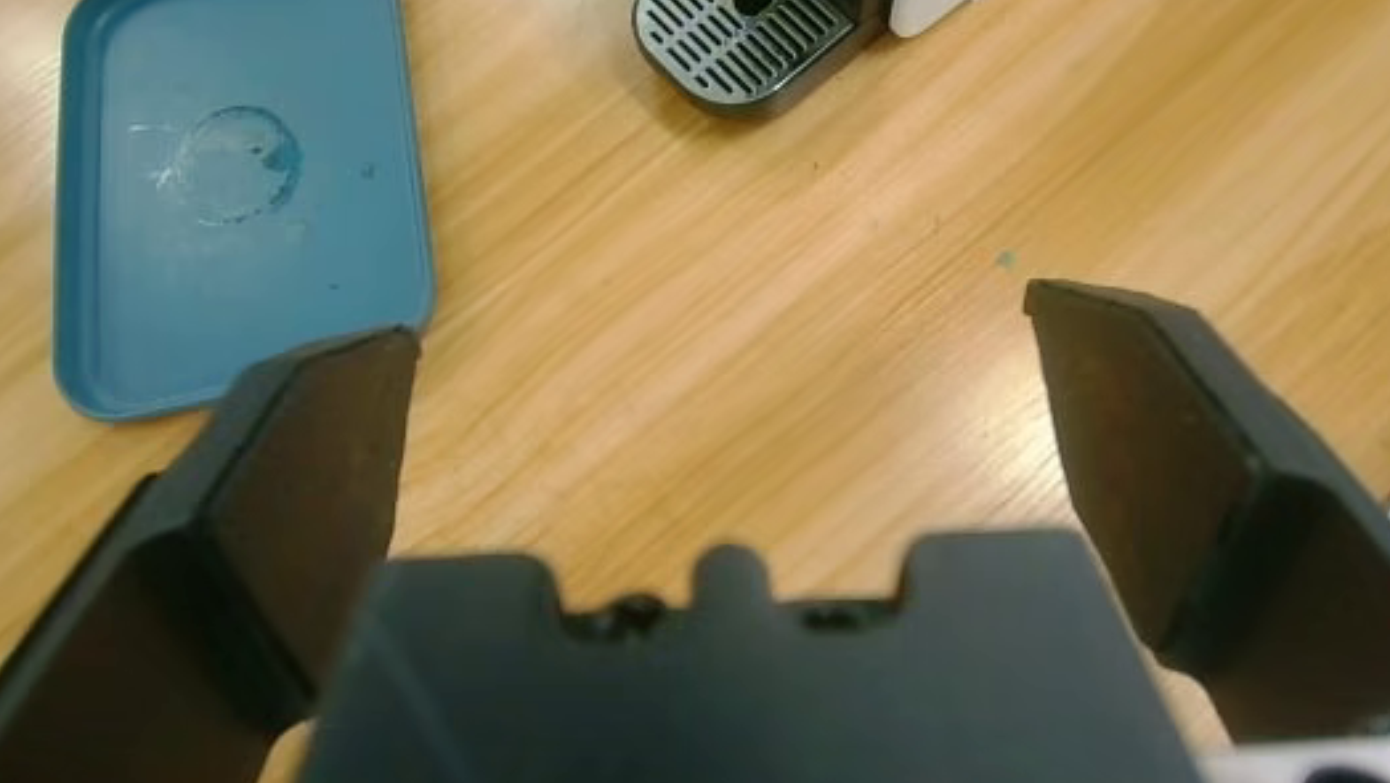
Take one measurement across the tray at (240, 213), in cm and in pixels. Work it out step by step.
Actual size ≈ 17.0 cm
Edge pixels: (58, 190), (414, 146)
Size in the image = √((414 − 58)² + (190 − 146)²) = 359 px
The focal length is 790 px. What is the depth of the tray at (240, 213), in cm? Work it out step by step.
Distance = focal length × actual size / size in the image = 790 × 17.0 / 359 = 37.4 cm
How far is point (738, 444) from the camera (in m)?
0.326
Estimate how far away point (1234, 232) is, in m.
0.334
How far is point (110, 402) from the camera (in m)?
0.346
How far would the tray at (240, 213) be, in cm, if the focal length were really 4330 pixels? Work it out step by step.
Distance = focal length × actual size / size in the image = 4330 × 17.0 / 359 = 205.0 cm
